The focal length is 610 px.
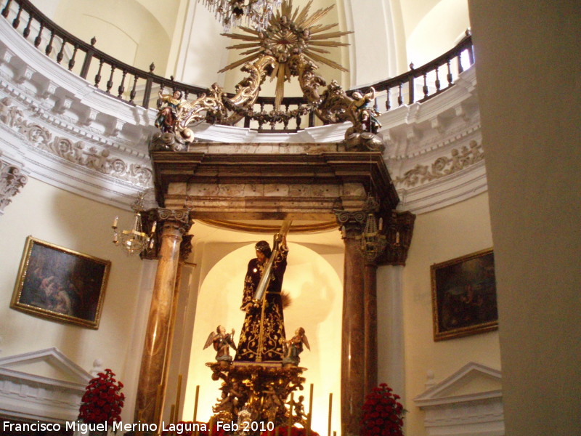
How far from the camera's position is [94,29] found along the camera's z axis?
12.7 meters

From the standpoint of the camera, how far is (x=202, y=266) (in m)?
10.2

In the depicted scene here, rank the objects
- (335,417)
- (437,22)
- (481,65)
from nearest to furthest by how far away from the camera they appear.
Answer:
(481,65)
(335,417)
(437,22)

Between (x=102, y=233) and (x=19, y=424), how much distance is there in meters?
2.74

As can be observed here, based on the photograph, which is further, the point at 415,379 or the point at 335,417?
the point at 335,417

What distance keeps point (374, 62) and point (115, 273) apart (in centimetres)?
646

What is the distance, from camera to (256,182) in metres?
7.82

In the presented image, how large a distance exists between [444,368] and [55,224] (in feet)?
17.9

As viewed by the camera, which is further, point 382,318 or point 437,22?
point 437,22

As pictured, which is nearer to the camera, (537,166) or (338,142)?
(537,166)

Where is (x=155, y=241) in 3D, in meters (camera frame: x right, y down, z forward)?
(-1.97, 0.34, 8.80)

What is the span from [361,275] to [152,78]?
16.3 ft

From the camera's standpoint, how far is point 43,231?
8156 millimetres

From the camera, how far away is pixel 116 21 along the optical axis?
13000 mm

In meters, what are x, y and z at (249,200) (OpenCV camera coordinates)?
(-0.53, -0.22, 7.76)

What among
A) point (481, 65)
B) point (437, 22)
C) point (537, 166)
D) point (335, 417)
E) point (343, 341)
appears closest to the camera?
point (537, 166)

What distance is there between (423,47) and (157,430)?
9307 mm

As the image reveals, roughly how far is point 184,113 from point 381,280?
3520 mm

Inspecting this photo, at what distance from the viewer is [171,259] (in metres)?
7.54

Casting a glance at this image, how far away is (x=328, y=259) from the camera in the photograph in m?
10.1

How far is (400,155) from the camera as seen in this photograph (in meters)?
8.84

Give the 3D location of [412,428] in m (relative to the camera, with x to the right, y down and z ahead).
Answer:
(1.49, 2.58, 7.44)

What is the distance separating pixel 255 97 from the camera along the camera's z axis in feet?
28.9
